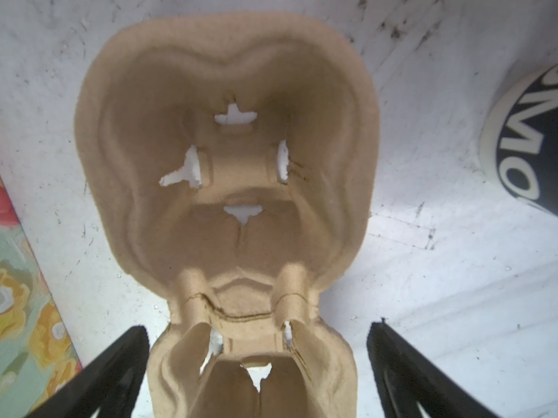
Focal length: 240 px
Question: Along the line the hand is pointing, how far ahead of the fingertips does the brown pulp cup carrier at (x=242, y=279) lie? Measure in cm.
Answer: 1.8

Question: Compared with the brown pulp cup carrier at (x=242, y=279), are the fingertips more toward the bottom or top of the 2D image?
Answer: bottom

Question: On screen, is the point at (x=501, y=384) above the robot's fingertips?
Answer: no

